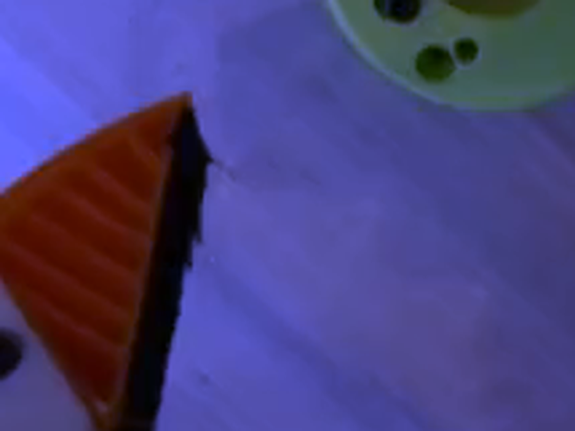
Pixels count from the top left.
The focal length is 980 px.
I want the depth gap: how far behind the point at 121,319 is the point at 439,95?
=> 11.7 cm
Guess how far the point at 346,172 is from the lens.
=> 29.0 cm
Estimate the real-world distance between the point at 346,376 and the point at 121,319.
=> 19.3 cm
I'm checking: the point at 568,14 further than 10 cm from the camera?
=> yes
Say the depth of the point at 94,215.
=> 15.6 cm
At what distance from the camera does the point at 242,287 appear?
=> 31.5 cm
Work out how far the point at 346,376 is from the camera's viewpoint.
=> 32.1 cm
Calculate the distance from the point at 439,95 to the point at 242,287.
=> 9.8 cm
